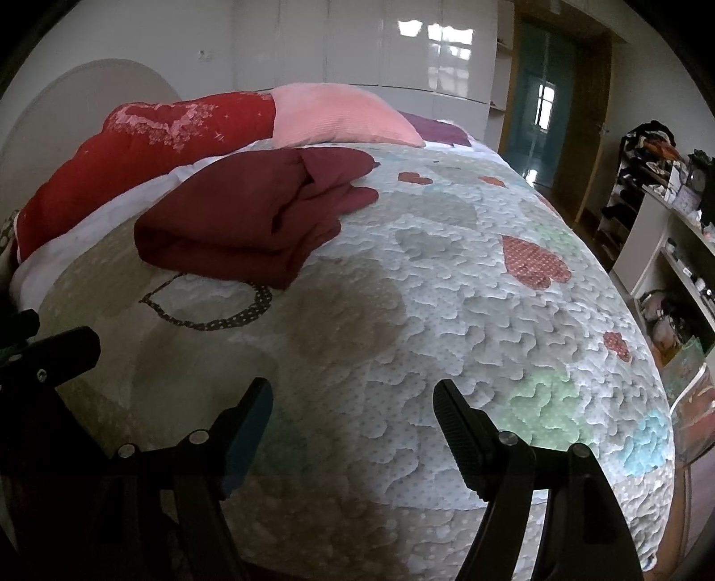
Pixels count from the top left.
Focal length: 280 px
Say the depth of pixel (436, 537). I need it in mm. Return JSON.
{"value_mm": 97}
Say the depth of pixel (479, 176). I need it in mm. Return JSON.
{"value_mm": 456}
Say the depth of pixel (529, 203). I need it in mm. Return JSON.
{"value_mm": 387}
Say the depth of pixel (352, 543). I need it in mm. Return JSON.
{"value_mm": 96}
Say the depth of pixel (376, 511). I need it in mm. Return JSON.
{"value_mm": 108}
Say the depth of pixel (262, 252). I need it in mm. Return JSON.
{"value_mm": 192}
